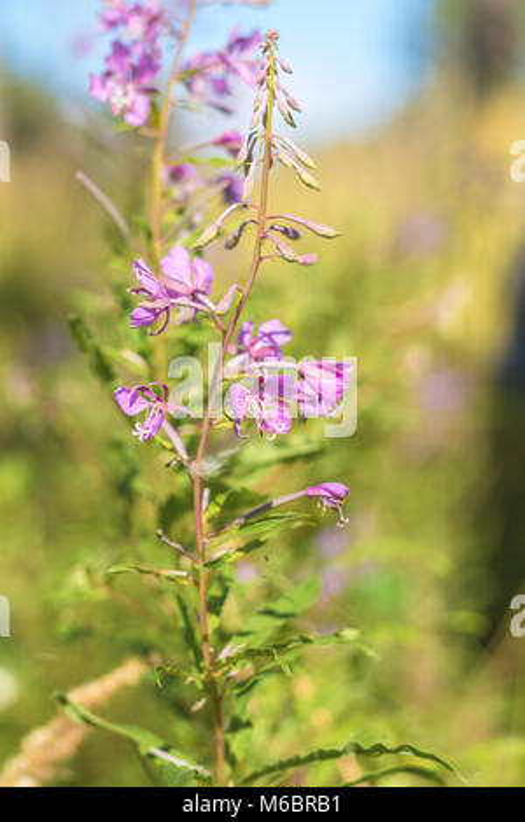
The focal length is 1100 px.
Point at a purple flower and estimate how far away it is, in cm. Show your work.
Location: (175, 291)
Edges: (132, 292), (235, 285)
Apparent span = sqrt((235 - 132)**2 + (292 - 285)**2) = 103 px
Actual span ~ 2.9 cm
Distance = focal length * actual span / apparent span = 1100 * 2.9 / 103 = 31.0 cm
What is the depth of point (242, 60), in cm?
38.5
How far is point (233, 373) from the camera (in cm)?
31.7
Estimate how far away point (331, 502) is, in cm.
31.8
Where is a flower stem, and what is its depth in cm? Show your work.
Location: (203, 439)
Edges: (219, 786), (272, 62)
Apparent span = sqrt((272 - 219)**2 + (786 - 62)**2) = 726 px
Actual span ~ 21.9 cm
Distance = focal length * actual span / apparent span = 1100 * 21.9 / 726 = 33.2 cm
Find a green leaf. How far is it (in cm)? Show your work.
Location: (345, 752)
Edges: (240, 782), (448, 763)
Apparent span = sqrt((448 - 240)**2 + (782 - 763)**2) = 209 px
Actual span ~ 6.5 cm
Distance = focal length * actual span / apparent span = 1100 * 6.5 / 209 = 34.2 cm
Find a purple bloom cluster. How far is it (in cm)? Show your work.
Location: (280, 387)
Edges: (228, 362), (338, 404)
Apparent span = sqrt((338 - 228)**2 + (404 - 362)**2) = 118 px
Actual span ~ 3.4 cm
Distance = focal length * actual span / apparent span = 1100 * 3.4 / 118 = 31.7 cm
